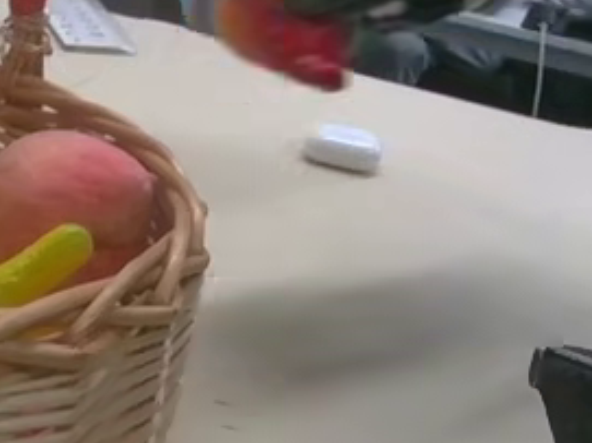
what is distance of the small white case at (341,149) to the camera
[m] The depth is 0.614 m.
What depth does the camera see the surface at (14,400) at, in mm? Somewhere near 183 mm.
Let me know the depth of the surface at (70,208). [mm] 267 mm, roughly.
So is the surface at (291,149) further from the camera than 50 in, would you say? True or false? false
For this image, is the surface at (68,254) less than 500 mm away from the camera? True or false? true
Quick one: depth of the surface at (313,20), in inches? It's 13.6 in away.
